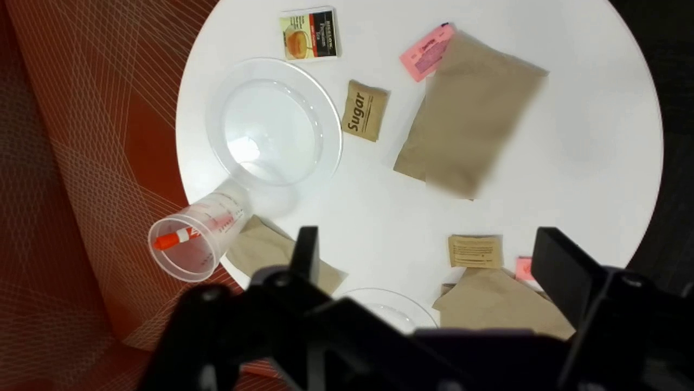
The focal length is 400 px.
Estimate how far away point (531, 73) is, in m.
0.417
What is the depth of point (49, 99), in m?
0.881
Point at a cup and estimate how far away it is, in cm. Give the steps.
Pixel: (191, 237)
Endpoints: (158, 263), (248, 210)
Apparent size = √((248 − 158)² + (263 − 210)²) = 104 px
Physical size ≈ 13.8 cm
Depth = focal length × physical size / apparent size = 400 × 13.8 / 104 = 53.1 cm
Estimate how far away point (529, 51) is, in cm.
40.9
